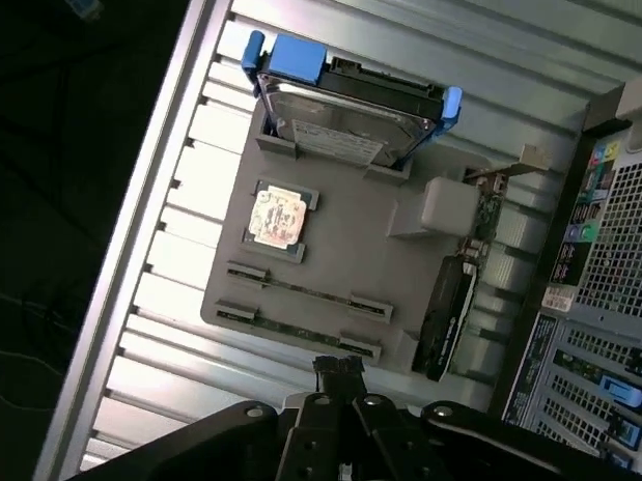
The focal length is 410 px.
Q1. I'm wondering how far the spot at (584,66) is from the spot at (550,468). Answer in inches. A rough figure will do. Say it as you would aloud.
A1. Sixteen inches.

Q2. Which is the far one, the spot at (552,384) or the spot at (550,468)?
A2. The spot at (552,384).

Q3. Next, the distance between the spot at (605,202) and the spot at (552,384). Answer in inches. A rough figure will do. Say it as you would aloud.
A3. Six inches.

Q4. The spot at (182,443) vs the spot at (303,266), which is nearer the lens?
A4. The spot at (182,443).

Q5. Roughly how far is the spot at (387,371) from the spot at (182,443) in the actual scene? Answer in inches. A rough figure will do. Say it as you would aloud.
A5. Twelve inches.

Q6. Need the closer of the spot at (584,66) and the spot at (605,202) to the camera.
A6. The spot at (605,202).

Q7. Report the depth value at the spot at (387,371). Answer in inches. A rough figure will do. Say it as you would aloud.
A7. Fourteen inches.

